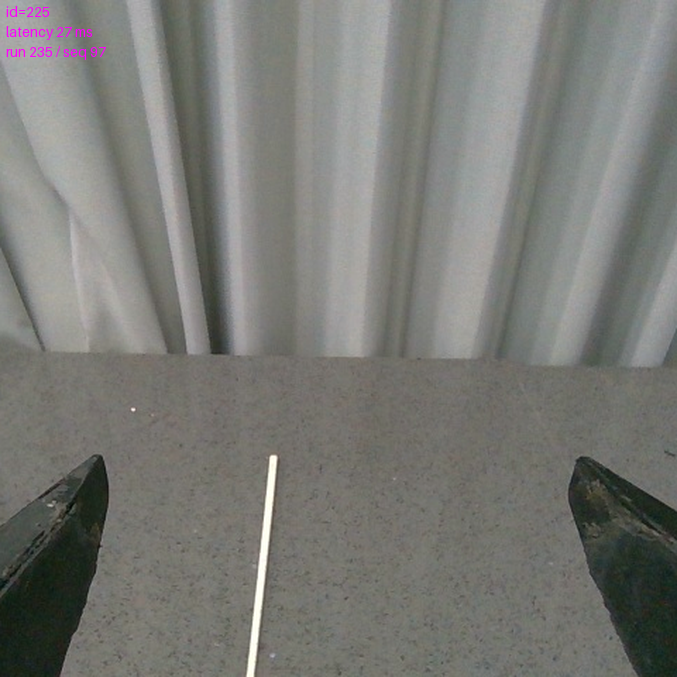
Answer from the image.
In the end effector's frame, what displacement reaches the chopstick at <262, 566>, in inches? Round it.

left 1 in, down 11 in, forward 8 in

